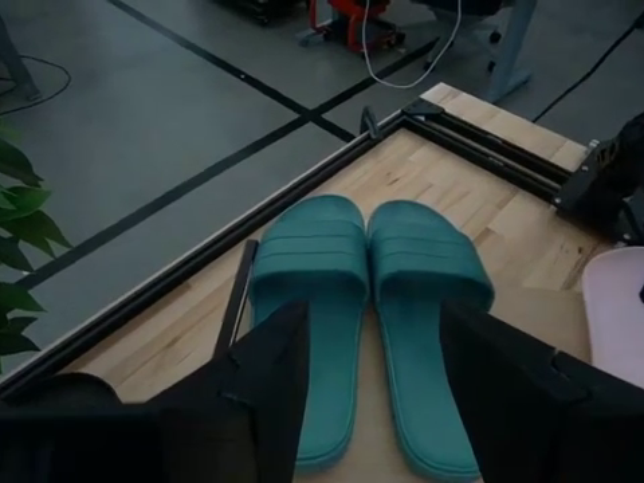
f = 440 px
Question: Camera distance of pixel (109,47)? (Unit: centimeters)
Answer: 274.3

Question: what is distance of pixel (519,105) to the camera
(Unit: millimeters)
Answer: 2383

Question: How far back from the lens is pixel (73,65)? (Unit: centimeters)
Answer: 260.2

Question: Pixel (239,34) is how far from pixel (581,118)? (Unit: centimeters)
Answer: 215.8

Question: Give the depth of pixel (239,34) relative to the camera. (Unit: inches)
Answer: 113.9

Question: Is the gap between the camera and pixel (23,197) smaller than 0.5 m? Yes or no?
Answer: yes

